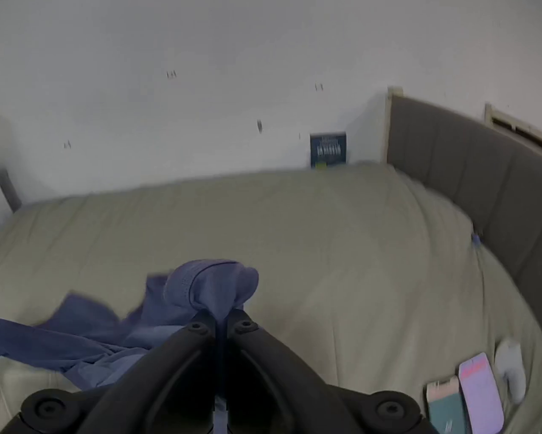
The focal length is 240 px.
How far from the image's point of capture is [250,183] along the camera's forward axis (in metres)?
0.93

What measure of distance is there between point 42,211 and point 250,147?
3.584 feet

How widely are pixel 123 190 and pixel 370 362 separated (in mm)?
1133

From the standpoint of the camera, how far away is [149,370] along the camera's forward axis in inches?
2.27

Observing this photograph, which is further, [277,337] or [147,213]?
[147,213]

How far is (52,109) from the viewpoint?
2.518 feet

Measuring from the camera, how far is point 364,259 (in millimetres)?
531

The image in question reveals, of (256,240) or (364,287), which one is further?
(256,240)

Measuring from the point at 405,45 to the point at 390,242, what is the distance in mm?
953

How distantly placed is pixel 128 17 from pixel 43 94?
0.60 metres

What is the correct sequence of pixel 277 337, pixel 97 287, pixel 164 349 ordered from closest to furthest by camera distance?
1. pixel 164 349
2. pixel 277 337
3. pixel 97 287

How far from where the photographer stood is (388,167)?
93.9 cm

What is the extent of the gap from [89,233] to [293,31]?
1107 mm

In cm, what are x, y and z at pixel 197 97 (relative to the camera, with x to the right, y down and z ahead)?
(-29.0, -50.7, 89.6)

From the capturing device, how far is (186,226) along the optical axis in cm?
68.6

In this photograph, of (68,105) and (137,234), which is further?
(68,105)

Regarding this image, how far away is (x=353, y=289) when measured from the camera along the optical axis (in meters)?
0.47

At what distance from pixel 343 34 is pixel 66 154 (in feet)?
4.81

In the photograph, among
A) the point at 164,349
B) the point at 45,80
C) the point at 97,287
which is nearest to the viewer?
the point at 164,349

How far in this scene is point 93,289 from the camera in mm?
458

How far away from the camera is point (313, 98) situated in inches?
37.94

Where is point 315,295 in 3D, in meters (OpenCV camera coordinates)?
(0.091, 0.154, 0.463)

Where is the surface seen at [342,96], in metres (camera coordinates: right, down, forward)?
(0.336, -0.523, 0.969)
